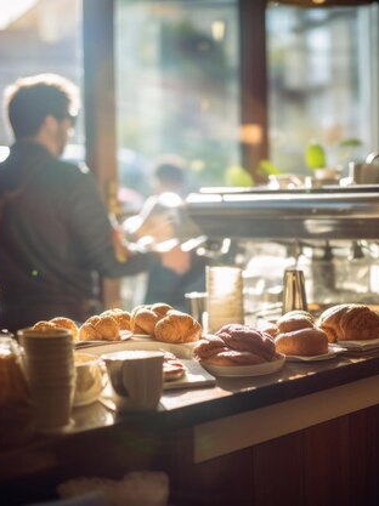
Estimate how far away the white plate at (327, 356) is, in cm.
217.2
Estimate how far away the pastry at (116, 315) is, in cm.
240.1
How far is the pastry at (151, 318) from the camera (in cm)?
235.2
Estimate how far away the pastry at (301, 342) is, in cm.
218.9
